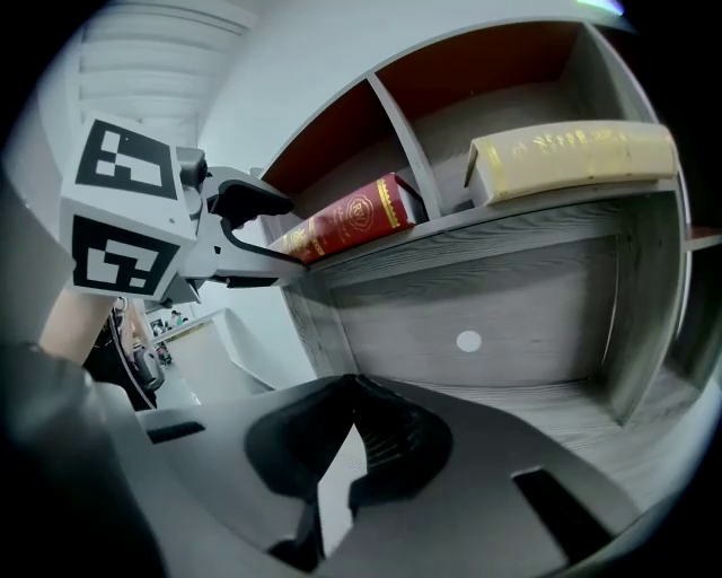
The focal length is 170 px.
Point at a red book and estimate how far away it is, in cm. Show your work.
Pixel: (344, 226)
Endpoints: (336, 200), (356, 245)
Span in pixels = sqrt((356 - 336)^2 + (245 - 200)^2) = 49 px
Real span: about 5.2 cm
Distance from the camera = focal length * real span / span in pixels = 170 * 5.2 / 49 = 18.0 cm
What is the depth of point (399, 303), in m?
0.356
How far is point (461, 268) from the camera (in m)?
0.270
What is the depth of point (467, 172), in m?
0.149
